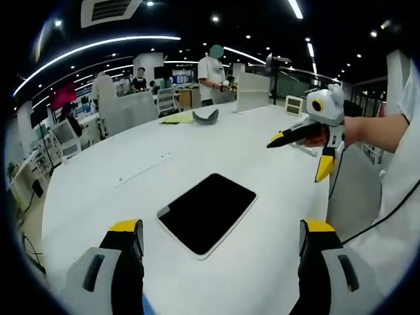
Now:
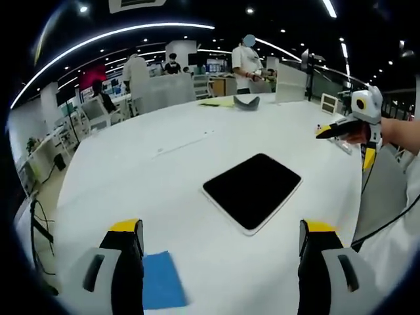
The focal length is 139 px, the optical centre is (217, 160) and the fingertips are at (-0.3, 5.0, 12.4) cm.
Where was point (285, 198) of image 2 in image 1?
[239, 217]
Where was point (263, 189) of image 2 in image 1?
[215, 211]
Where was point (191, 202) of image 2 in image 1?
[148, 230]
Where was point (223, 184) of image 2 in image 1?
[176, 211]
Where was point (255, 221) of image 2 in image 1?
[207, 245]
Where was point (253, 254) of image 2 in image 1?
[207, 277]
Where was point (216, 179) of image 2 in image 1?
[170, 206]
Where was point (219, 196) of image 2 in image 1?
[172, 224]
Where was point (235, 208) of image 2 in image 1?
[187, 234]
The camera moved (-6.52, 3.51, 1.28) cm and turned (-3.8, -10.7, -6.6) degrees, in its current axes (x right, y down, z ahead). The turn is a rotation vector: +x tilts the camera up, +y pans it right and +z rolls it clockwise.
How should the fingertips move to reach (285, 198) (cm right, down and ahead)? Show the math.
In image 1: (239, 217)
Lens distortion: too large to triangulate
Depth by eye ≈ 28.5 cm
Right of the camera ≈ 15.7 cm
Down from the camera ≈ 8.7 cm
Offset = (right, down, depth) − fingertips = (15.7, 8.7, 28.5) − (-0.3, 5.0, 12.4) = (16.0, 3.7, 16.1) cm
Between the fingers? no
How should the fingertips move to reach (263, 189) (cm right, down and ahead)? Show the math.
In image 1: (215, 211)
Lens distortion: too large to triangulate
Depth by eye ≈ 30.9 cm
Right of the camera ≈ 10.8 cm
Down from the camera ≈ 6.7 cm
Offset = (right, down, depth) − fingertips = (10.8, 6.7, 30.9) − (-0.3, 5.0, 12.4) = (11.1, 1.7, 18.5) cm
Between the fingers? no
